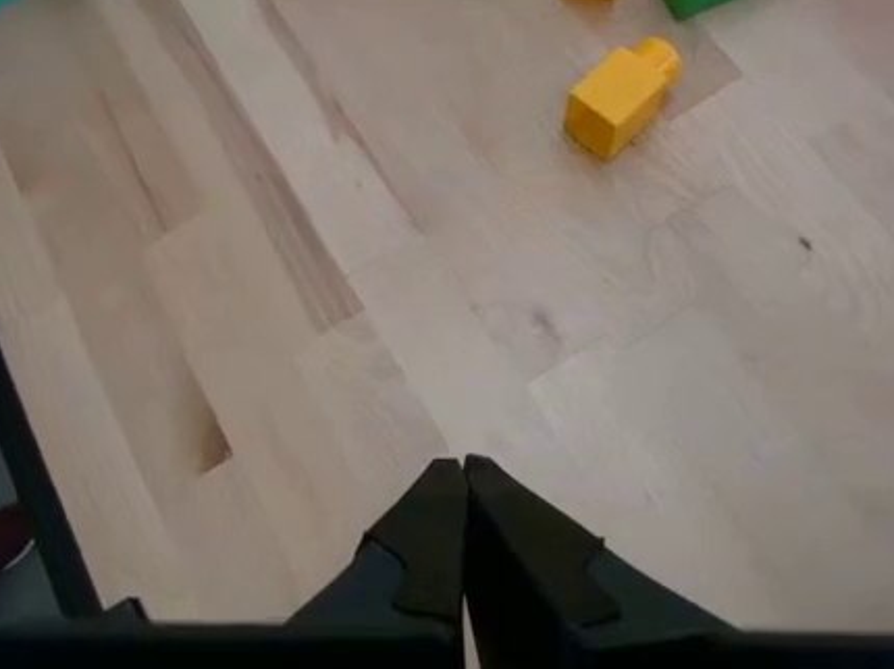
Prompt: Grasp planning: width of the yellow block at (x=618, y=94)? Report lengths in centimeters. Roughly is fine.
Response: 4 centimeters or so.

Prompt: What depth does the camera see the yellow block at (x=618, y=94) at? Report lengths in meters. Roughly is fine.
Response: 0.32 meters, roughly.

